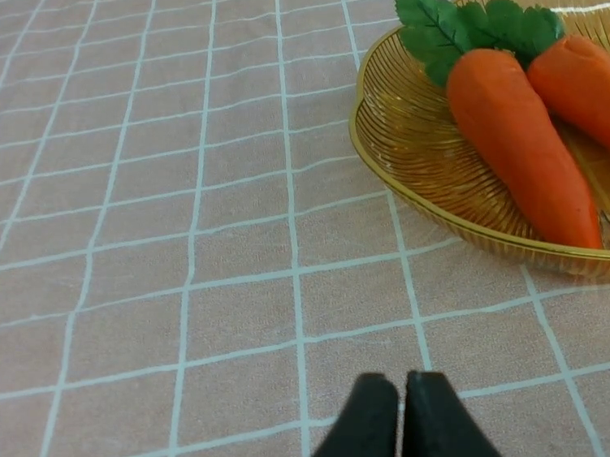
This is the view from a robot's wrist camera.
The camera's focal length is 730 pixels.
The spot at 278,161 sits 376 millimeters from the camera.
The actual distance between the spot at 108,36 and the spot at 167,371 is close to 314 millimeters.
From the camera, the spot at 108,36 is more distant than the spot at 167,371 by 241 millimeters.
The spot at 462,207 and the spot at 278,161 sit about 103 millimeters from each other.
The segment joining the spot at 221,199 and the spot at 531,279 has a length of 155 millimeters.
Of the spot at 231,81 and the spot at 462,207, the one with the larger depth is the spot at 231,81.
From the lens, the spot at 221,199 is about 360 millimeters away.
